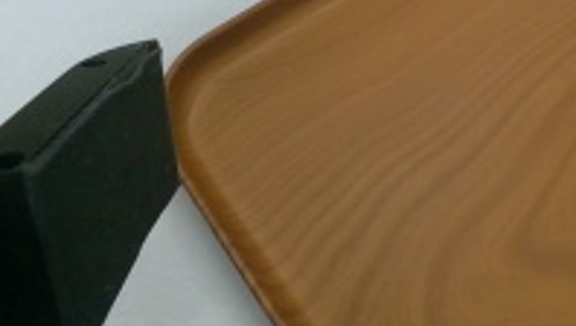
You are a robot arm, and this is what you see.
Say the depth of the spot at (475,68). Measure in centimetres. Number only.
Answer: 22.2
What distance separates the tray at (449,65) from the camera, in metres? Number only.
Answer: 0.224
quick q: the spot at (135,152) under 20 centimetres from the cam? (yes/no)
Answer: yes
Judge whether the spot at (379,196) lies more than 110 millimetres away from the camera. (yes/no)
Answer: yes
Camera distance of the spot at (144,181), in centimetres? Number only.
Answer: 10.1
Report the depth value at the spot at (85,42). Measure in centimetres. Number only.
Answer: 24.8
